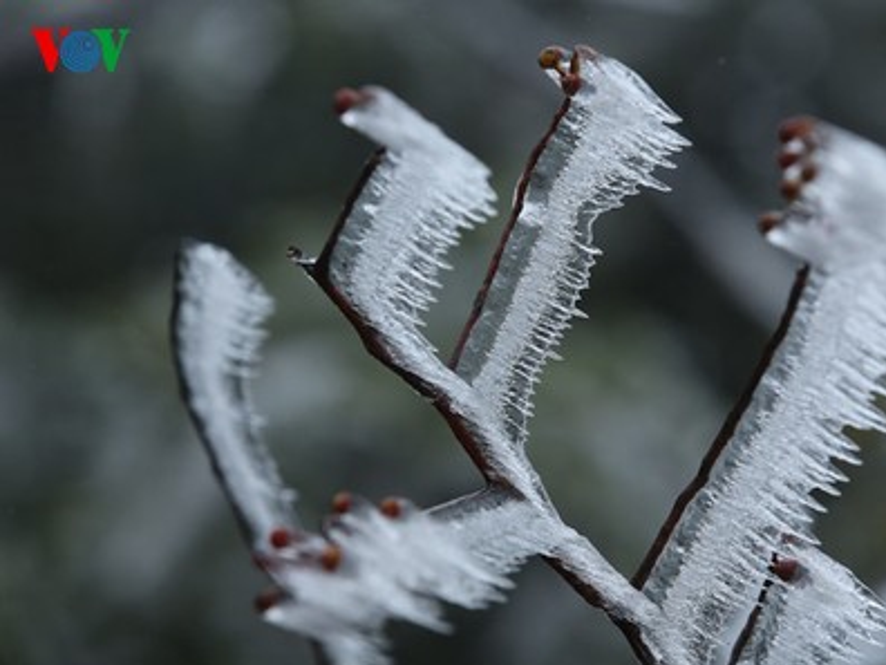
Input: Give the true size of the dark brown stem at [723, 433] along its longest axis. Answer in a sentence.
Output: End to end, the dark brown stem at [723, 433] spans about 4.8 centimeters.
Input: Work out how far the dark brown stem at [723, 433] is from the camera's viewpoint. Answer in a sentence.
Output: From the lens, the dark brown stem at [723, 433] is about 31.4 centimeters away.
